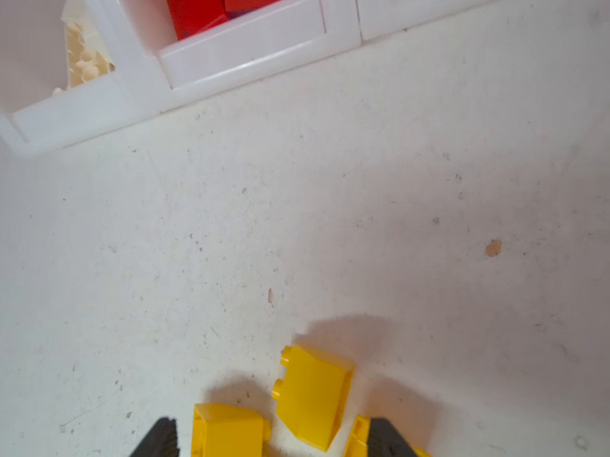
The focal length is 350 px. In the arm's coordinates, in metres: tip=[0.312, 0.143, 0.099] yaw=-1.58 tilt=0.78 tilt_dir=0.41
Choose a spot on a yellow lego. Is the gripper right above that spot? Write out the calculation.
Yellow lego: pixel (311, 390)
Where the gripper would land: (313, 400)
Gap right in the picture ≈ 0.000 m
Gap up in the picture ≈ 0.004 m
Picture right, in the arm's axes = (cos(yaw), sin(yaw)) = (cos(-1.58), sin(-1.58)) = (-0.009, -1.000)
Picture up, in the arm's axes = (-sin(yaw), cos(yaw)) = (1.000, -0.009)
Move = gap right × picture right + gap up × picture up = 0.000 × (-0.009, -1.000) + 0.004 × (1.000, -0.009) = (0.004, 0.000) m
New position = tip + move = (0.312, 0.143) + (0.004, 0.000) = (0.316, 0.143) m
Length of the move = √(0.004² + 0.000²) = 0.004 m
Lined up (within 0.02 m)? 0.004 < 0.02, so yes
